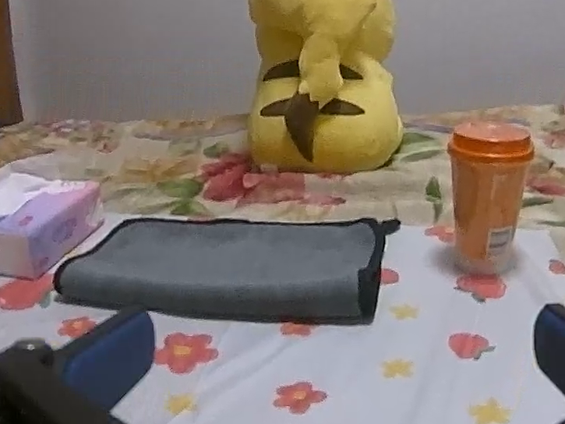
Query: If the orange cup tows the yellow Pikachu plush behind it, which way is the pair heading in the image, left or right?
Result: Right.
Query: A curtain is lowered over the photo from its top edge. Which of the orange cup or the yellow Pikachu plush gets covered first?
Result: The yellow Pikachu plush.
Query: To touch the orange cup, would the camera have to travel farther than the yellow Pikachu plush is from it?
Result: No.
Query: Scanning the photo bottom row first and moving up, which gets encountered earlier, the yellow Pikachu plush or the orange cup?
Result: The orange cup.
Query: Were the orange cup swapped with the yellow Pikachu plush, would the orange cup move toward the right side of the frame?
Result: No.
